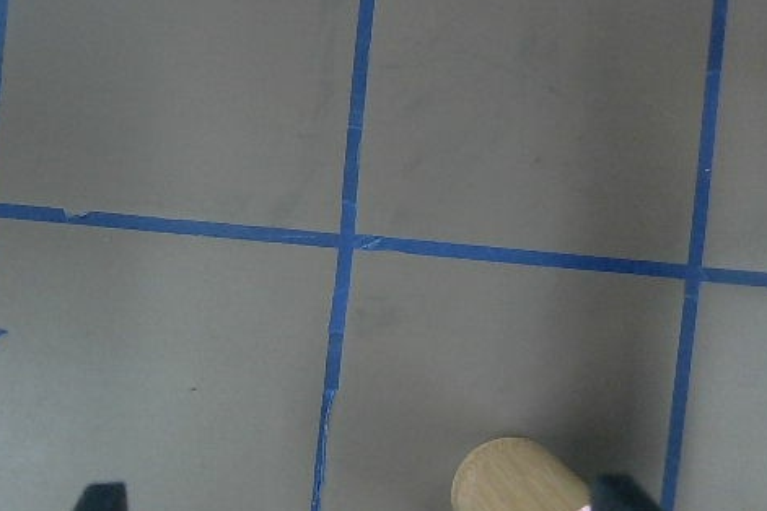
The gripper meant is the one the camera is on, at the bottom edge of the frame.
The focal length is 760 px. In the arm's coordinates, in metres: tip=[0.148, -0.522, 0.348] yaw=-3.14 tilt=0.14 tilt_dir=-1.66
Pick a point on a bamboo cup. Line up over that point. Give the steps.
Bamboo cup: pixel (513, 490)
Going straight down, the gripper lands at: (312, 322)
Offset right in the picture ~ 0.113 m
Offset up in the picture ~ -0.092 m
Picture right, in the arm's axes = (cos(yaw), sin(yaw)) = (cos(-3.14), sin(-3.14)) = (-1.000, -0.002)
Picture up, in the arm's axes = (-sin(yaw), cos(yaw)) = (0.002, -1.000)
Move = offset right * picture right + offset up * picture up = 0.113 * (-1.000, -0.002) + (-0.092) * (0.002, -1.000) = (-0.113, 0.092) m
Goal = tip + move = (0.148, -0.522) + (-0.113, 0.092) = (0.035, -0.430) m
Distance to move = sqrt((-0.113)**2 + 0.092**2) = 0.146 m
Lined up before the move (within 0.02 m)? 0.146 >= 0.02, so no
